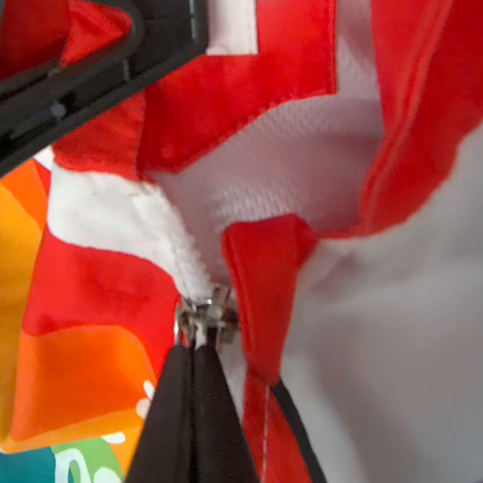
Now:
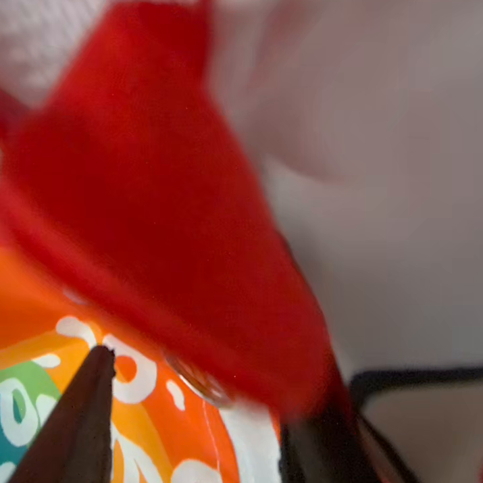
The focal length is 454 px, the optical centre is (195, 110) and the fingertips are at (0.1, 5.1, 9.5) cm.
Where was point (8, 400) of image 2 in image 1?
[64, 470]
